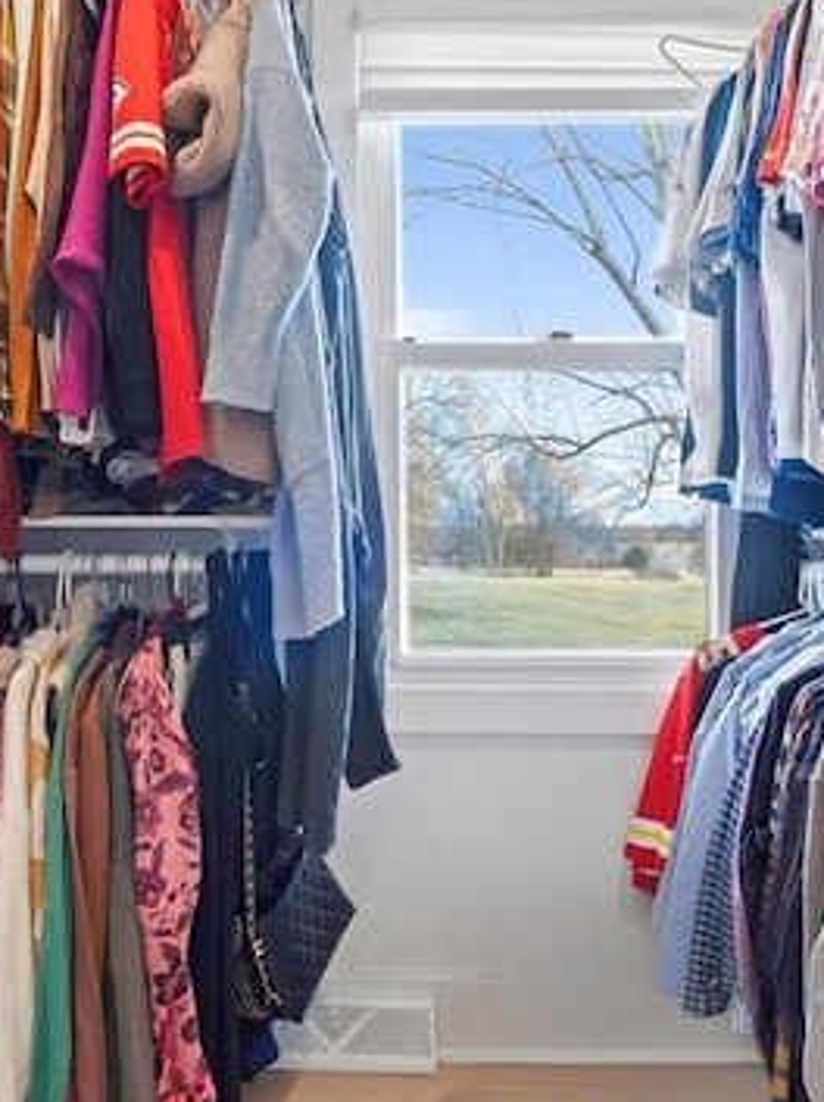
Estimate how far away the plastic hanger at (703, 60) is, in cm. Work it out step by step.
Opposite edges: (656, 40), (749, 53)
Physical span ≈ 16.5 cm
Span in the image = √((749 − 656)² + (53 − 40)²) = 94 px
Focal length ≈ 1300 px
Distance = focal length × physical span / span in the image = 1300 × 16.5 / 94 = 228.2 cm
